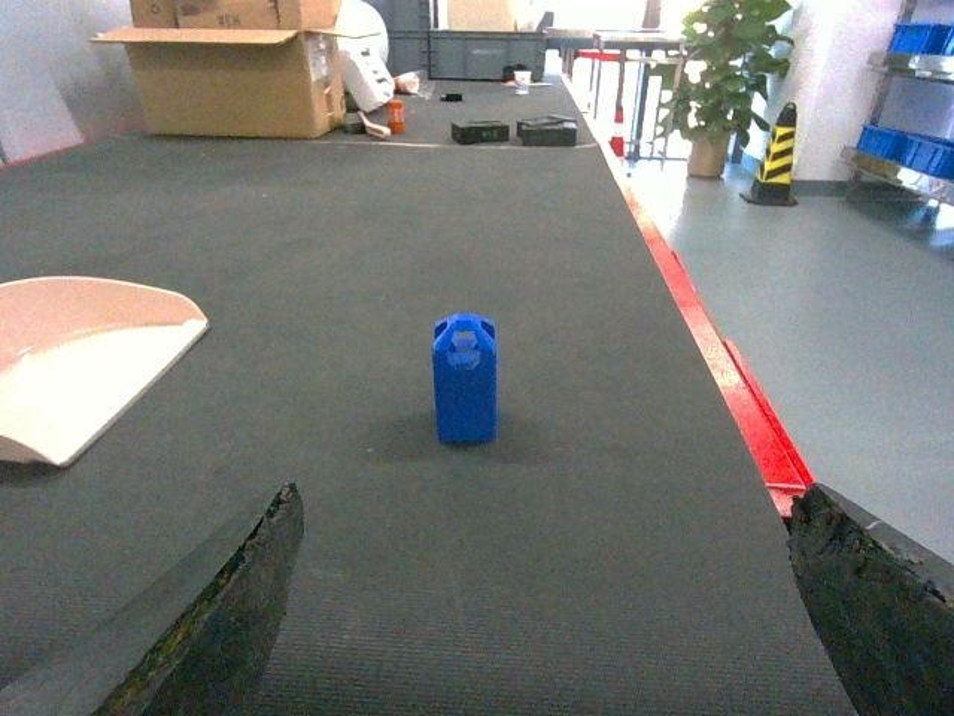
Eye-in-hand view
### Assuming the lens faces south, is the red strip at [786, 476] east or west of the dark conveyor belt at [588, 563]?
west

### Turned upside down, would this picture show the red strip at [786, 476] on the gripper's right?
no

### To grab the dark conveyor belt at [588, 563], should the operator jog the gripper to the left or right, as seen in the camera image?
right

